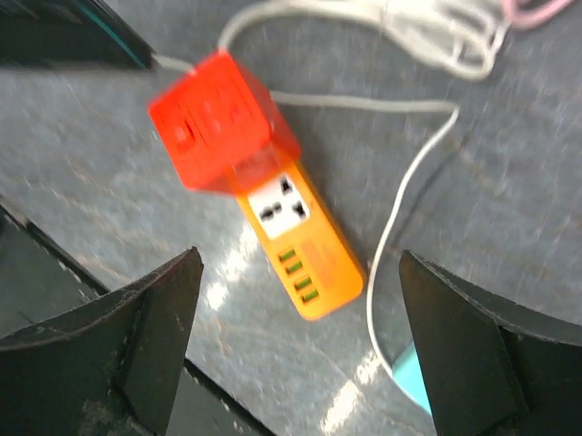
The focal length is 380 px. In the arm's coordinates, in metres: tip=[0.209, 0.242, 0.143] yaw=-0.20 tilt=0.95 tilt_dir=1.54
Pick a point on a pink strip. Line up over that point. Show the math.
Pink strip: at (524, 19)
Where the gripper would land: (337, 248)
Offset right in the image ≈ 0.123 m
Offset up in the image ≈ 0.146 m
Image right, in the arm's axes = (cos(yaw), sin(yaw)) = (cos(-0.20), sin(-0.20)) = (0.980, -0.199)
Image up, in the arm's axes = (-sin(yaw), cos(yaw)) = (0.199, 0.980)
Move = offset right × image right + offset up × image up = 0.123 × (0.980, -0.199) + 0.146 × (0.199, 0.980) = (0.150, 0.119) m
New position = tip + move = (0.209, 0.242) + (0.150, 0.119) = (0.359, 0.361) m
Distance to move = √(0.150² + 0.119²) = 0.191 m
Already lined up (within 0.02 m)? 0.191 ≥ 0.02, so no
